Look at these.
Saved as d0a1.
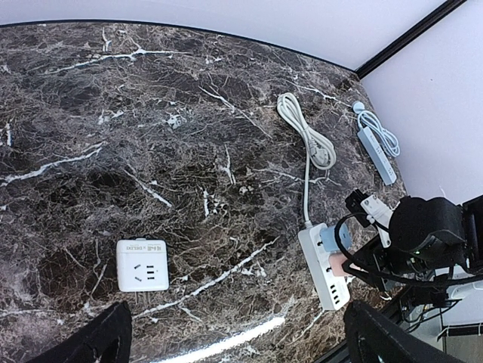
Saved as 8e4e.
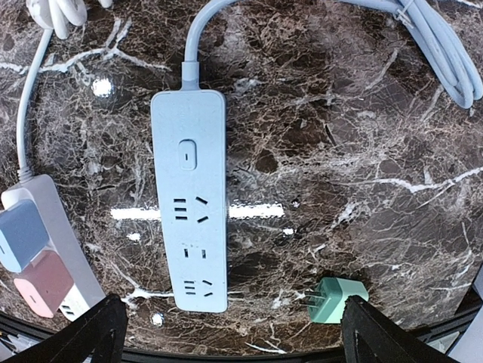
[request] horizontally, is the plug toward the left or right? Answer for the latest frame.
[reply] right
